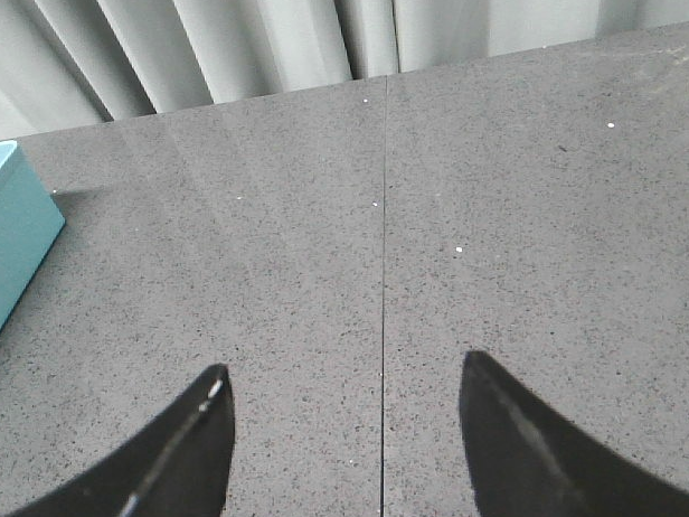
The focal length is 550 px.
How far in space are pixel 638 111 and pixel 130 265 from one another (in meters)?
0.51

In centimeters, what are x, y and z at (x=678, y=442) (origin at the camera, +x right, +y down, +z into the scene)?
(19.4, 10.7, 32.7)

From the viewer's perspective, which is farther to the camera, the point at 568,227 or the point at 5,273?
the point at 5,273

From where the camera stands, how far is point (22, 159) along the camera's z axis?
21.25 inches

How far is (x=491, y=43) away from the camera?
0.68 metres

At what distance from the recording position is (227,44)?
2.204 feet

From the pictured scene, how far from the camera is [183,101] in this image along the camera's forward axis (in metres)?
0.75

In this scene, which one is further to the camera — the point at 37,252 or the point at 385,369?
the point at 37,252

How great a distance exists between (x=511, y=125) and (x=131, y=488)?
1.797 ft

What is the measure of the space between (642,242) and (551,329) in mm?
109

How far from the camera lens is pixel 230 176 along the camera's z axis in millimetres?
602

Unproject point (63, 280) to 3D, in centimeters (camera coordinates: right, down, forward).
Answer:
(-27.5, 2.1, 54.2)

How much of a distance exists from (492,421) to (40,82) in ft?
2.58

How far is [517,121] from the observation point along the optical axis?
1.835 feet

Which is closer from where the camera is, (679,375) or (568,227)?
(679,375)

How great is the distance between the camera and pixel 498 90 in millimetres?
602

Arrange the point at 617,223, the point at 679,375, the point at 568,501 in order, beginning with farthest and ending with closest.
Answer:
1. the point at 617,223
2. the point at 679,375
3. the point at 568,501

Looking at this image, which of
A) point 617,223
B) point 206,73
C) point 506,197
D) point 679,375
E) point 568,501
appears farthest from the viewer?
point 206,73

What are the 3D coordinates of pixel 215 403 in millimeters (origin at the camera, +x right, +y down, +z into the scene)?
(-22, 25, 96)

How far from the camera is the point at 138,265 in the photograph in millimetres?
534

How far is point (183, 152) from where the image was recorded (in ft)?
2.14

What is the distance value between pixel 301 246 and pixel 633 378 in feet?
0.92

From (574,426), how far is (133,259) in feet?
1.71
